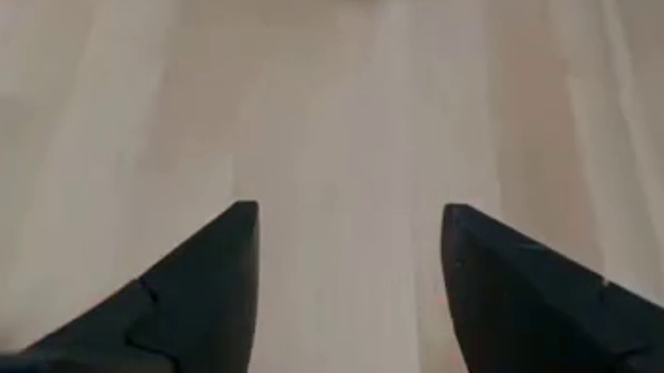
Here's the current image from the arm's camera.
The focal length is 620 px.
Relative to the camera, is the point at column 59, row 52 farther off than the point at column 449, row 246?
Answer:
yep
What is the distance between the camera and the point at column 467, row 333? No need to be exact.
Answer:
~4 inches
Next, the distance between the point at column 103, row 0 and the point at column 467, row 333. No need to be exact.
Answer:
~13 inches
